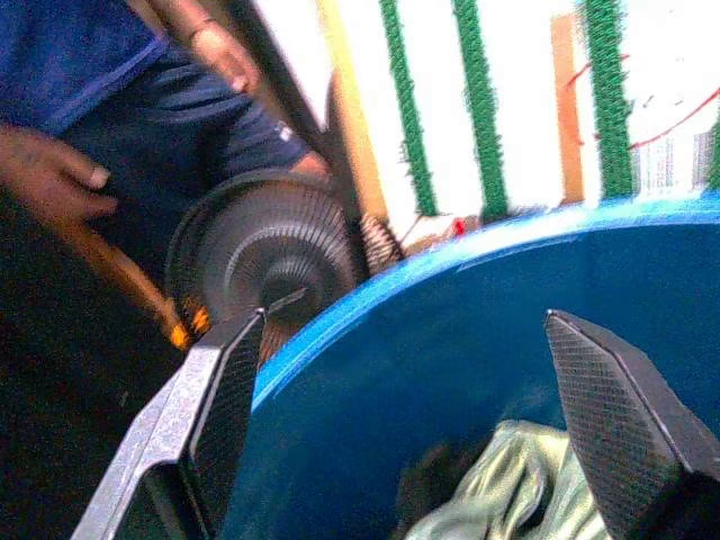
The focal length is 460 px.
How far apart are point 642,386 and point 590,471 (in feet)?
0.09

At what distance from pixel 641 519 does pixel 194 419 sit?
0.07m

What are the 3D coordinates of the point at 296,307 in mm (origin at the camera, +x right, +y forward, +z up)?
(-80, 571, -54)

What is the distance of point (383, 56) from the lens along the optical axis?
0.748ft

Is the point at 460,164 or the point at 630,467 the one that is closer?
the point at 630,467

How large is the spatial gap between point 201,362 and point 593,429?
0.08 metres

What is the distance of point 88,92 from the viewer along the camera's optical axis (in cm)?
61.2

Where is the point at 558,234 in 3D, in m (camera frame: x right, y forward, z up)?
(0.077, 0.176, 0.012)

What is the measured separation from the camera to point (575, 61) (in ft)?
0.62

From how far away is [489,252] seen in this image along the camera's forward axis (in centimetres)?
18.6

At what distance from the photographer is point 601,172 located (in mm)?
205

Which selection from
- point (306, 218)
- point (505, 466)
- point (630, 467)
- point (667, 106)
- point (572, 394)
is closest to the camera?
point (630, 467)

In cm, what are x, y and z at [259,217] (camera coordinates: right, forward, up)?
(-12.6, 56.8, 5.9)

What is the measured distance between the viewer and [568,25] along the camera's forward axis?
0.19 metres

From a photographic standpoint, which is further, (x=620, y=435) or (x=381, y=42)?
(x=381, y=42)

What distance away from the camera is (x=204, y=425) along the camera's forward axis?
72 mm

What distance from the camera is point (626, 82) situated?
185mm

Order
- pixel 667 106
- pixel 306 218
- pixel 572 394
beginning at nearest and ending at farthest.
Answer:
pixel 572 394 < pixel 667 106 < pixel 306 218

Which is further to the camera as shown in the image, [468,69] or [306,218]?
[306,218]

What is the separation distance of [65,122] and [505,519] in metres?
0.67

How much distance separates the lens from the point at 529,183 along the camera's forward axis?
8.68 inches

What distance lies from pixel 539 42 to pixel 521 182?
6.2 centimetres

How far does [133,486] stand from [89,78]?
2.308ft
